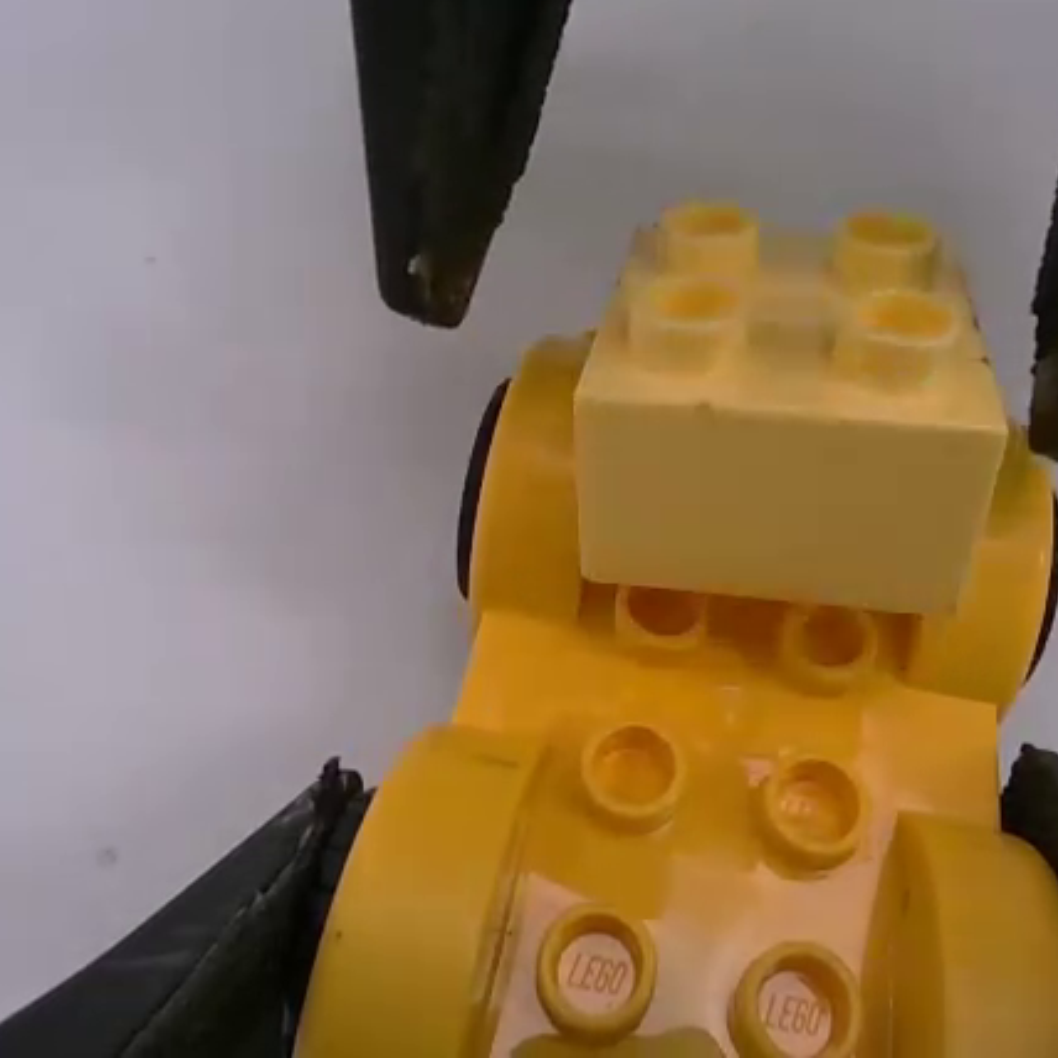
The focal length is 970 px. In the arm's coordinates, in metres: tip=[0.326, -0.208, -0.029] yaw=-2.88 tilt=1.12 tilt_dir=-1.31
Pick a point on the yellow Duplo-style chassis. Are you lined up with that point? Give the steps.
Yellow Duplo-style chassis: pixel (772, 725)
Going straight down, the gripper lands at: (646, 824)
Offset right in the image ≈ 0.012 m
Offset up in the image ≈ 0.006 m
Image right, in the arm's axes = (cos(yaw), sin(yaw)) = (cos(-2.88), sin(-2.88)) = (-0.966, -0.259)
Image up, in the arm's axes = (-sin(yaw), cos(yaw)) = (0.259, -0.966)
Move = offset right · image right + offset up · image up = 0.012 · (-0.966, -0.259) + 0.006 · (0.259, -0.966) = (-0.010, -0.009) m
Target = tip + move = (0.326, -0.208) + (-0.010, -0.009) = (0.316, -0.217) m
Length of the move = √((-0.010)² + (-0.009)²) = 0.013 m
Lined up (within 0.02 m)? 0.013 < 0.02, so yes
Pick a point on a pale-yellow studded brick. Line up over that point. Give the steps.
Pale-yellow studded brick: pixel (787, 480)
Going straight down, the gripper lands at: (646, 824)
Offset right in the image ≈ 0.012 m
Offset up in the image ≈ 0.017 m
Image right, in the arm's axes = (cos(yaw), sin(yaw)) = (cos(-2.88), sin(-2.88)) = (-0.966, -0.259)
Image up, in the arm's axes = (-sin(yaw), cos(yaw)) = (0.259, -0.966)
Move = offset right · image right + offset up · image up = 0.012 · (-0.966, -0.259) + 0.017 · (0.259, -0.966) = (-0.007, -0.020) m
Target = tip + move = (0.326, -0.208) + (-0.007, -0.020) = (0.319, -0.228) m
Length of the move = √((-0.007)² + (-0.020)²) = 0.021 m
Lined up before moving (within 0.02 m)? 0.021 ≥ 0.02, so no
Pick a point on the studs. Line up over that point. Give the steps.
Studs: pixel (599, 972)
Going straight down, the gripper lands at: (646, 824)
Offset right in the image ≈ -0.003 m
Offset up in the image ≈ -0.016 m
Image right, in the arm's axes = (cos(yaw), sin(yaw)) = (cos(-2.88), sin(-2.88)) = (-0.966, -0.259)
Image up, in the arm's axes = (-sin(yaw), cos(yaw)) = (0.259, -0.966)
Move = offset right · image right + offset up · image up = -0.003 · (-0.966, -0.259) + (-0.016) · (0.259, -0.966) = (-0.001, 0.016) m
Target = tip + move = (0.326, -0.208) + (-0.001, 0.016) = (0.325, -0.192) m
Length of the move = √((-0.001)² + 0.016²) = 0.016 m
Lined up before moving (within 0.02 m)? 0.016 < 0.02, so yes
